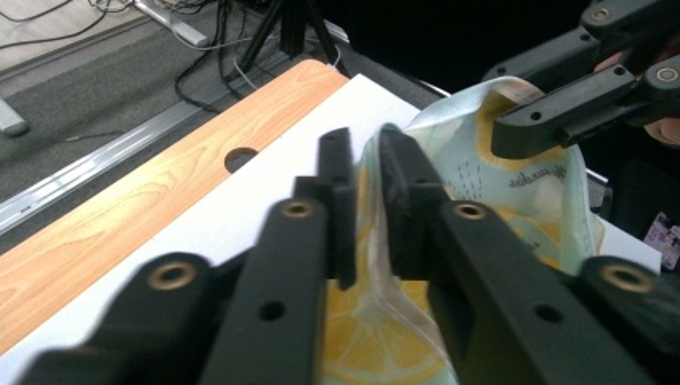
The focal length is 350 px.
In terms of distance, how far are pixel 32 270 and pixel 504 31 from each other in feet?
3.831

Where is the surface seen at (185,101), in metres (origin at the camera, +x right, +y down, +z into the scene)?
(-0.576, -0.339, 1.303)

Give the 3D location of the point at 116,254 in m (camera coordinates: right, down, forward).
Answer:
(-0.230, 0.065, 0.357)

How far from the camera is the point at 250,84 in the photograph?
141.6cm

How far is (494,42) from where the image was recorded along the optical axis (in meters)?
1.041

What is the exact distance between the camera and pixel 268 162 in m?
0.433

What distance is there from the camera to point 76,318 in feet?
0.997

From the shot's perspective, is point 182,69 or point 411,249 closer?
point 411,249

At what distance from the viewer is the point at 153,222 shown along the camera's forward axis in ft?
1.260

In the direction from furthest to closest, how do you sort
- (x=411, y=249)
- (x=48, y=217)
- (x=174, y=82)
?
(x=174, y=82), (x=48, y=217), (x=411, y=249)

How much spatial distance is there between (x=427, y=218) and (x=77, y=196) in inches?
48.16

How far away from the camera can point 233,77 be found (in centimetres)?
142.4

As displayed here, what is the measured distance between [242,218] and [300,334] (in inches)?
13.66

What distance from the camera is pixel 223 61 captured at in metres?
1.467

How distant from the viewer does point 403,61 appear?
4.316 ft

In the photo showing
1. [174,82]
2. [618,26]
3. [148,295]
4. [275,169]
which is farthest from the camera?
[174,82]

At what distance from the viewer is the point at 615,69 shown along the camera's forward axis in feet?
0.419

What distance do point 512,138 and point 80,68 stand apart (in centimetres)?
162.8

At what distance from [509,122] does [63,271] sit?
40.8cm

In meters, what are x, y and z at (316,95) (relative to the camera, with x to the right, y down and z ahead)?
(-0.034, -0.153, 0.552)

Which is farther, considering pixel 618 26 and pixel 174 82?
pixel 174 82

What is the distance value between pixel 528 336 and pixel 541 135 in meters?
0.109
